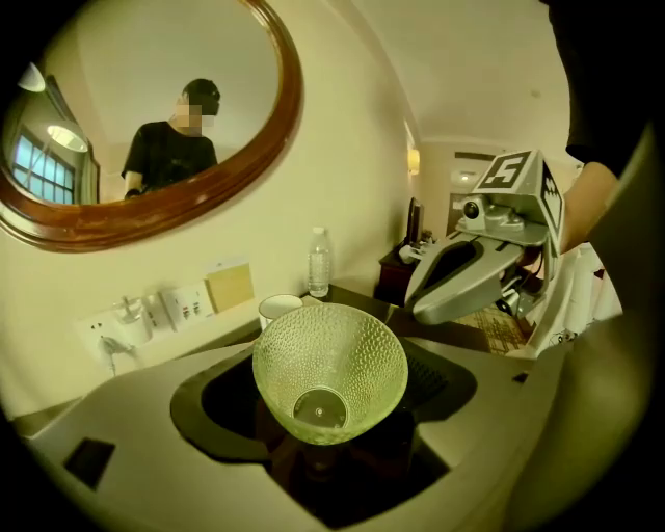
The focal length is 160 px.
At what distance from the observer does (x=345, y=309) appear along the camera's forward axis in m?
0.111

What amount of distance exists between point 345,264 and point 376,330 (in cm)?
64.5

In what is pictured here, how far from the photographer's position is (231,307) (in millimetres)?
331

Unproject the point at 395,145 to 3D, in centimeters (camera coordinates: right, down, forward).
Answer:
(61.2, -105.7, 115.7)

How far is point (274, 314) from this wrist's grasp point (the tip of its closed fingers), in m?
0.194

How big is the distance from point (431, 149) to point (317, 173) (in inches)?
175.53

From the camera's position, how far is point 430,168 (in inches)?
126.23

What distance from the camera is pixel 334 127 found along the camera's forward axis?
49.0 cm

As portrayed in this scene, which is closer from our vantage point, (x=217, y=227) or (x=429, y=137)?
(x=217, y=227)

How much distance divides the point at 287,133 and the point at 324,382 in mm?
490

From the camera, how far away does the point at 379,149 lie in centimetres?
87.0

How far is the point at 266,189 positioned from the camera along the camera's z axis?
13.88 inches

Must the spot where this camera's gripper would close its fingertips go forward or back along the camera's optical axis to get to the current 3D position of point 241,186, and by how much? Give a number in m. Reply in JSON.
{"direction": "forward", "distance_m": 0.172}

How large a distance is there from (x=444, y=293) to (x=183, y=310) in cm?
40.1

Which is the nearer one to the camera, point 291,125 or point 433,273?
point 433,273

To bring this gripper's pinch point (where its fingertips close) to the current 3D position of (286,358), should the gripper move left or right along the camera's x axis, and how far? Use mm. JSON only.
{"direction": "left", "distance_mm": 36}

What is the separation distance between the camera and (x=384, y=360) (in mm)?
92

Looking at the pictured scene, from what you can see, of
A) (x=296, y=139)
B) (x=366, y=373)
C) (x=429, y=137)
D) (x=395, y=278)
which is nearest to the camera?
(x=366, y=373)

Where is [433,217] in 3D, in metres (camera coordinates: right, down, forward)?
(2.794, -1.205, 3.588)

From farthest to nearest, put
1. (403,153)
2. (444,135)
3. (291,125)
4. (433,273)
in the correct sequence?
(444,135)
(403,153)
(291,125)
(433,273)

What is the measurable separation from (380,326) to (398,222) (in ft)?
5.444

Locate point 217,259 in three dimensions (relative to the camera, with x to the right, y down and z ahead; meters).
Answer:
(-0.230, -0.009, 0.293)

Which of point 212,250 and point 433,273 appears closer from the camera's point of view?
point 433,273

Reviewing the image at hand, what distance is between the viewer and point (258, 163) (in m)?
0.294

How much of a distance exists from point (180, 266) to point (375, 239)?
1.017 meters

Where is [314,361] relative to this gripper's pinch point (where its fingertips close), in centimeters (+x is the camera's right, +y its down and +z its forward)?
(-1.7, 1.8, -0.6)

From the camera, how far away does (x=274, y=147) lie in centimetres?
31.5
